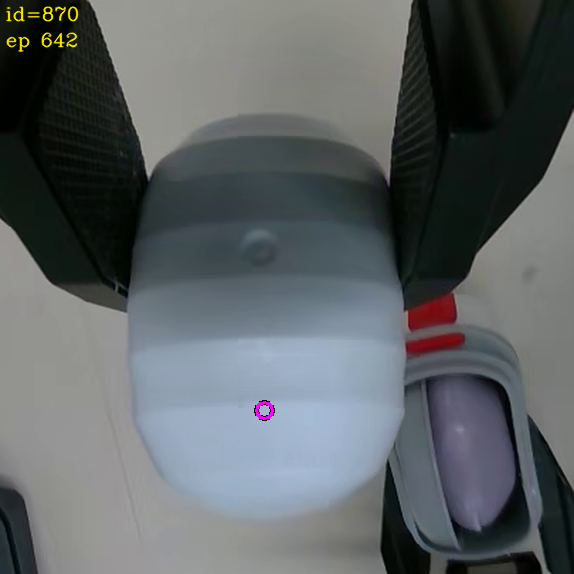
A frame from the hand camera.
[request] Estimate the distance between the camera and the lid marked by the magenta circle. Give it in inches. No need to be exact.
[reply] Around 3 inches.
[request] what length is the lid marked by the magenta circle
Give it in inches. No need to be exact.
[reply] Around 2 inches.
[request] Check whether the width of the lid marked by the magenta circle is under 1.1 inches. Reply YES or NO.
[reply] NO.
